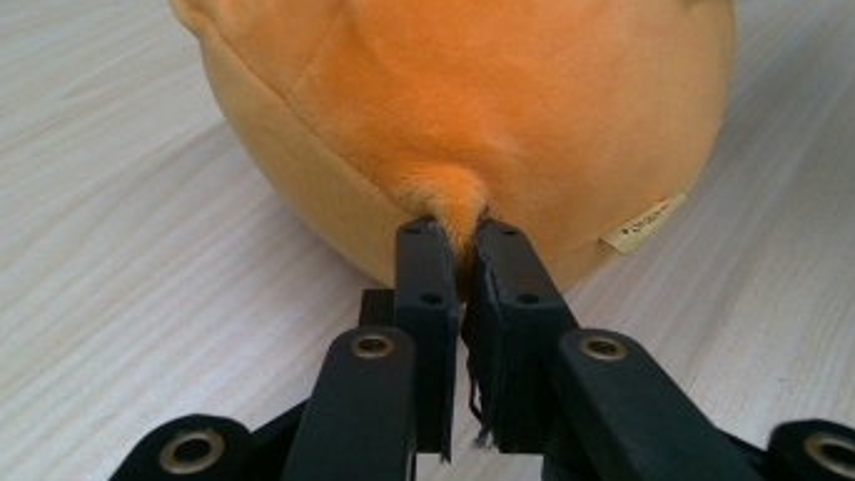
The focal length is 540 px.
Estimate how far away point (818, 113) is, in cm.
23.6
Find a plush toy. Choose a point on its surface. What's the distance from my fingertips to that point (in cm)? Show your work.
Where the fingertips would meet: pixel (455, 272), depth ≈ 11.4 cm
Plush toy: pixel (462, 80), depth ≈ 11.7 cm
Ahead = object depth - fingertip depth = 11.7 - 11.4 = 0.3 cm
Right of the fingertips ≈ 0.2 cm
Down from the fingertips ≈ -4.1 cm
Straight-line distance = sqrt(ahead^2 + right^2 + down^2) = sqrt(0.3^2 + 0.2^2 + (-4.1)^2) = 4.1 cm
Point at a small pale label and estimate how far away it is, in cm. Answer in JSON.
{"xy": [639, 230], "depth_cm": 12.8}
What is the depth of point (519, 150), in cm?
10.2
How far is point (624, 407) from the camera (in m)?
0.06
